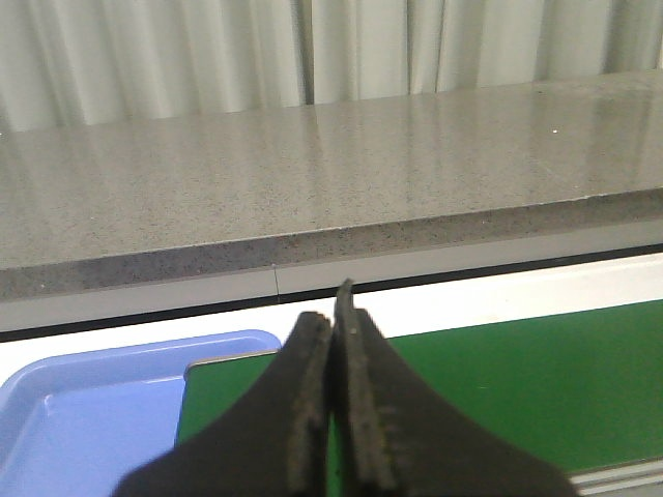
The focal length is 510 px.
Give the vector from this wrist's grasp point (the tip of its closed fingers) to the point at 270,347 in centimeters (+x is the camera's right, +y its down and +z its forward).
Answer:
(-5.8, 8.1, 37.0)

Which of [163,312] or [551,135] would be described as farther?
[551,135]

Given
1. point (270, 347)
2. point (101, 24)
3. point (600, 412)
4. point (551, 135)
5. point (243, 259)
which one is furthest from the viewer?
point (101, 24)

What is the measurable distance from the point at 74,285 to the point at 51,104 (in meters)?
0.64

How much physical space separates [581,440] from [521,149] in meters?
0.52

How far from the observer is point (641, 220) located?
61.3cm

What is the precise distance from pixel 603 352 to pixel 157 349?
390 millimetres

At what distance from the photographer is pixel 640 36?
1.15m

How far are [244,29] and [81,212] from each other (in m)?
0.56

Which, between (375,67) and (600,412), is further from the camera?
(375,67)

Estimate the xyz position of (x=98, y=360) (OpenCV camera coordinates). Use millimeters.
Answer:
(-218, 125, 483)

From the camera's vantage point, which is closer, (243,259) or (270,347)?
(270,347)

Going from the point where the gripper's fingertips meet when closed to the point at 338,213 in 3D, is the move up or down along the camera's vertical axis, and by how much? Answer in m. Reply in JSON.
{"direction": "up", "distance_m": 0.050}

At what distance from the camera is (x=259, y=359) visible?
41.6 cm

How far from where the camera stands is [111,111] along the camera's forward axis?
3.438 feet

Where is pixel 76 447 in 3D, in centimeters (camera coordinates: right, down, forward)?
(-21.6, 18.5, 43.5)

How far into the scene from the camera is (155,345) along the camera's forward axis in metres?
0.50

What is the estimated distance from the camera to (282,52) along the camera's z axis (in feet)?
3.40

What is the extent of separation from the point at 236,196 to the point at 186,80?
0.50 m

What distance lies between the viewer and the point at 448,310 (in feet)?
1.90

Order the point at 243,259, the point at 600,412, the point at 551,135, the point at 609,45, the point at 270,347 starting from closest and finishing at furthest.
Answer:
the point at 600,412
the point at 270,347
the point at 243,259
the point at 551,135
the point at 609,45

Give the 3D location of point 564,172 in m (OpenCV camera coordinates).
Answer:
(0.306, -0.073, 0.678)

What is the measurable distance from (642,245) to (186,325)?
0.56 meters

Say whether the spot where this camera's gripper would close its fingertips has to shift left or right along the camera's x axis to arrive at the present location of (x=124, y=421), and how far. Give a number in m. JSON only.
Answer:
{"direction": "left", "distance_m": 0.183}

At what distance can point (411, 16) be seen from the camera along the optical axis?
1057 mm

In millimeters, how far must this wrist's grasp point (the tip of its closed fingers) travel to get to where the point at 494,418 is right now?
275

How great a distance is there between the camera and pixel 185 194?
67.6cm
